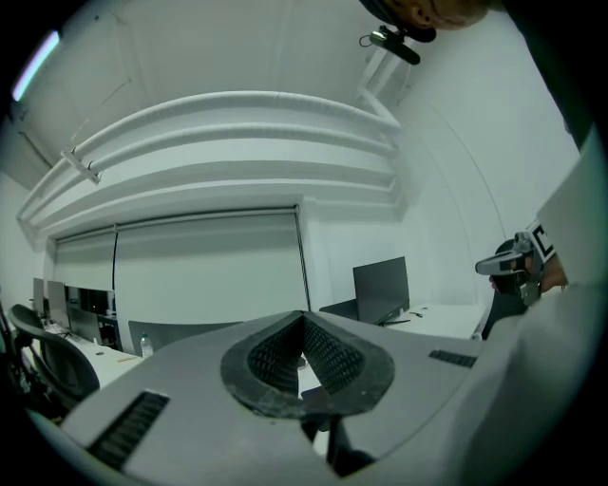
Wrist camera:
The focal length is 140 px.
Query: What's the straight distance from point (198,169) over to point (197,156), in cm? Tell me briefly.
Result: They're about 9.7 cm apart.
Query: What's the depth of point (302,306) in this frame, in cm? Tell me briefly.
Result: Depth: 103.2 cm.
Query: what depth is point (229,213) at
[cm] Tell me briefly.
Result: It's 101.8 cm away.
